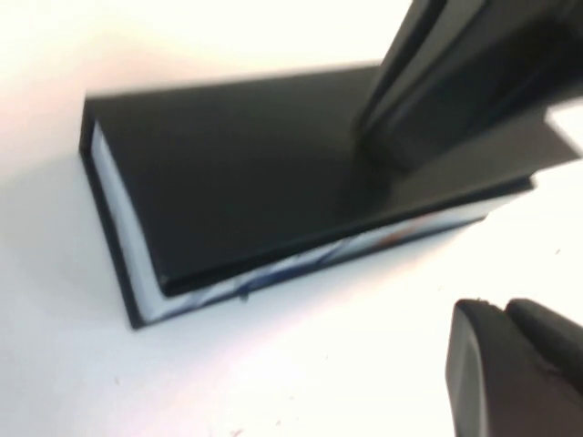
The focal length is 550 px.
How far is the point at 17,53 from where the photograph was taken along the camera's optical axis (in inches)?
7.96

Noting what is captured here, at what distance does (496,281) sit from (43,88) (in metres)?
0.197

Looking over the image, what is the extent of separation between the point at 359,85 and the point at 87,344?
12.6 cm

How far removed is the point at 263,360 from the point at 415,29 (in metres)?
0.119

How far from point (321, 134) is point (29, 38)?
117 millimetres

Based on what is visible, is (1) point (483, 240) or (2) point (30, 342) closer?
(2) point (30, 342)

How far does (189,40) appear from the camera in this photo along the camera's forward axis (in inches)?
9.15

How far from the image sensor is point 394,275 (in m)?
0.225

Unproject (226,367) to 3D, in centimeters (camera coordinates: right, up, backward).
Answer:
(-2.1, -4.9, -18.9)

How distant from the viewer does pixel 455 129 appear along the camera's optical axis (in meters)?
0.150

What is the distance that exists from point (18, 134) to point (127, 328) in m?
0.078

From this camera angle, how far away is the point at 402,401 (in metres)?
0.206

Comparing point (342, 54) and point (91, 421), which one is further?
point (342, 54)

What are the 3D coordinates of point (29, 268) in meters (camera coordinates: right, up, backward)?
(-0.083, -0.014, -0.178)

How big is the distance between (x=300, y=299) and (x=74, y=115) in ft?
0.352

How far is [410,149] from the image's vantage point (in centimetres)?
16.2

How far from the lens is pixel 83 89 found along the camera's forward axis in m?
0.206

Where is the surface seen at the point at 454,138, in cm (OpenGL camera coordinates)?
(4.6, 2.4, -15.3)

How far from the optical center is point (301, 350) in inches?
7.83

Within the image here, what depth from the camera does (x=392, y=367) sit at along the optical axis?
0.210 metres

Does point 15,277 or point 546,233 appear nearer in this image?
point 15,277
